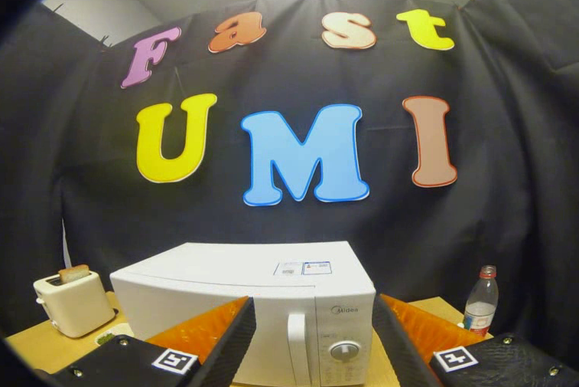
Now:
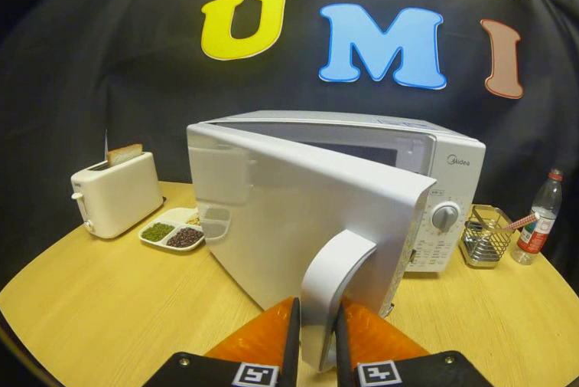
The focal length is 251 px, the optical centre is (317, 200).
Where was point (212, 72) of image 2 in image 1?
[150, 189]
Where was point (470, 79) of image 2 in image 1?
[396, 174]
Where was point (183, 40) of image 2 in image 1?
[121, 154]
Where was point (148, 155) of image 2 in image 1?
[95, 276]
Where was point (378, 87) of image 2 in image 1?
[302, 206]
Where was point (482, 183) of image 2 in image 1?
[422, 281]
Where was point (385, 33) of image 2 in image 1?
[303, 143]
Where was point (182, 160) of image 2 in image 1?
hidden
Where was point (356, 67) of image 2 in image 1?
[277, 187]
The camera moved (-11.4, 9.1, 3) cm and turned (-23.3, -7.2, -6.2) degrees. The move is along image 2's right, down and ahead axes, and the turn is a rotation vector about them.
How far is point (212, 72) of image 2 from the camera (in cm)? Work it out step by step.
In image 1: (150, 189)
Lens distortion: too large to triangulate
Depth ≈ 63.8 cm
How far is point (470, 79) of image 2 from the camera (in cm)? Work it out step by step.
In image 1: (396, 174)
Lens distortion: too large to triangulate
Depth ≈ 51.6 cm
